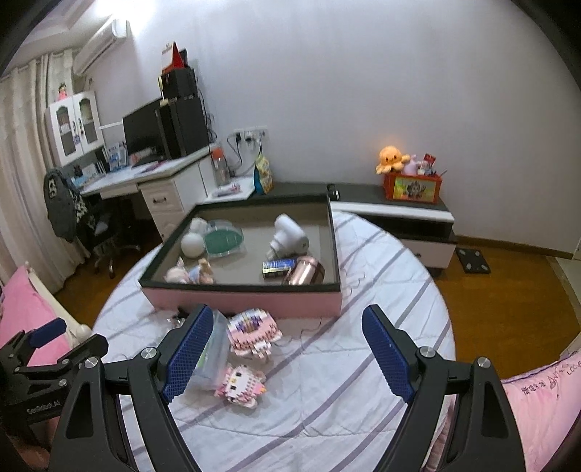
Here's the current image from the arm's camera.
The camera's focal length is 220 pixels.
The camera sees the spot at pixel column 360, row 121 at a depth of 110 centimetres.
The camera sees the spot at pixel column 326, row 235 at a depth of 40 centimetres.
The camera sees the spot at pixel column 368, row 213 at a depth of 105 centimetres.
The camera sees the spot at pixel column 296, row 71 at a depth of 99 centimetres.
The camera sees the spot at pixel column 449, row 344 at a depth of 20 centimetres.
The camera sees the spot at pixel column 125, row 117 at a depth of 120 centimetres.
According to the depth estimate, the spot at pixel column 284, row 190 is 134 centimetres from the camera.
